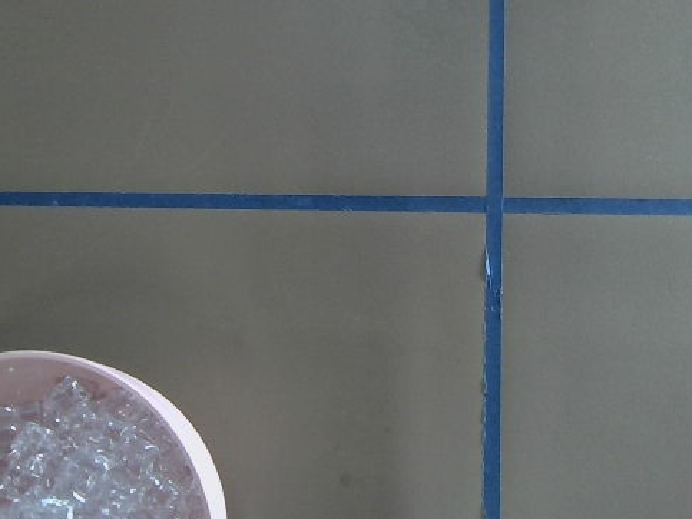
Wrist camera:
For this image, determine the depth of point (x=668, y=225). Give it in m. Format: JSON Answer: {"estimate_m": 0.395}
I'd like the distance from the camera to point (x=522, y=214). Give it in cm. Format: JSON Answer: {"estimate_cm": 40.9}
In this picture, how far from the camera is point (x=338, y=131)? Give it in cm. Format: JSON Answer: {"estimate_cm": 43.1}
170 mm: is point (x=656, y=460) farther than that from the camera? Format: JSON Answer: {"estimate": true}
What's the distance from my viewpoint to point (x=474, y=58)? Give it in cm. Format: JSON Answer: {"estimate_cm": 42.2}
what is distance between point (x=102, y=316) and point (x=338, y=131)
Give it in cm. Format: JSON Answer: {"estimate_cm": 19.6}
